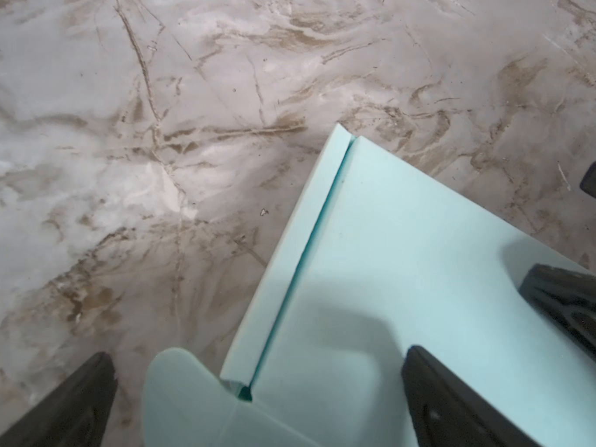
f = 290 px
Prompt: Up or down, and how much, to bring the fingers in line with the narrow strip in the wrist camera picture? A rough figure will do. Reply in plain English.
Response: That's 0.02 m up, gripper frame.

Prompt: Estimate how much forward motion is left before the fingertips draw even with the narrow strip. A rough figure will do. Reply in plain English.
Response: About 0.02 m along the axis.

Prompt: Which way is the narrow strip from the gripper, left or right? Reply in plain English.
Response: Hmm, right.

